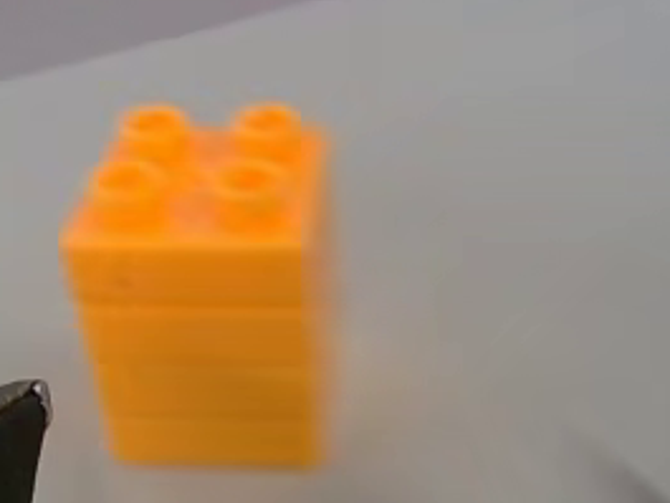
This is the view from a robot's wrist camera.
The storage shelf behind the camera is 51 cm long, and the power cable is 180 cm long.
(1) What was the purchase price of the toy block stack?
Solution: The purchase price cannot be determined from the photo.
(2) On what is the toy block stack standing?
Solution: On a plain grey surface.
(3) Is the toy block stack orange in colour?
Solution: Yes, it is.
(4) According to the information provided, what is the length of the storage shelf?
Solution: The storage shelf is stated to be 51 cm long.
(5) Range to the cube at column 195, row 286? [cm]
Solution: ~12 centimetres.
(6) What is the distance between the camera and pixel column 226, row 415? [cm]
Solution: ~13 centimetres.
